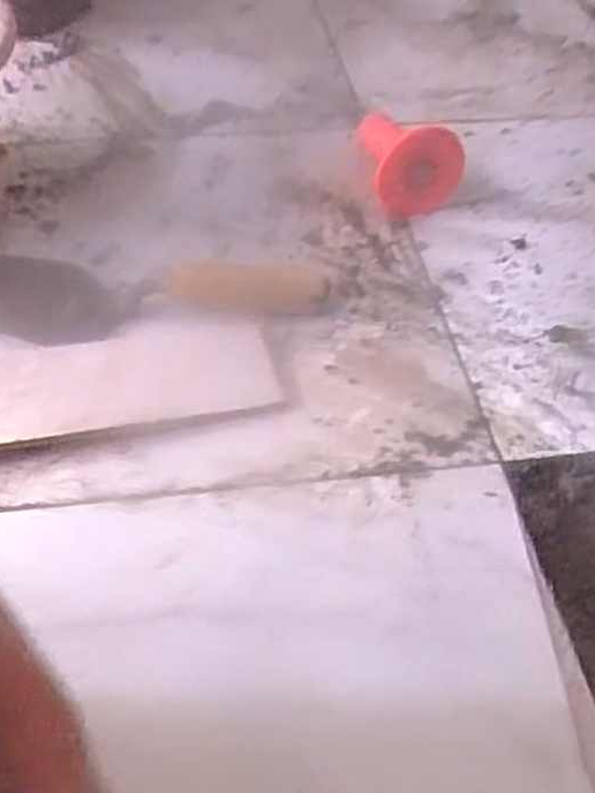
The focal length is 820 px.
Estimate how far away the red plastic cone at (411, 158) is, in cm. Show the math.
Edge pixels: (360, 145), (462, 145)
Physical size ≈ 8.7 cm
Apparent size = 462 - 360 = 102 px
Distance from the camera = focal length · physical size / apparent size = 820 · 8.7 / 102 = 69.9 cm
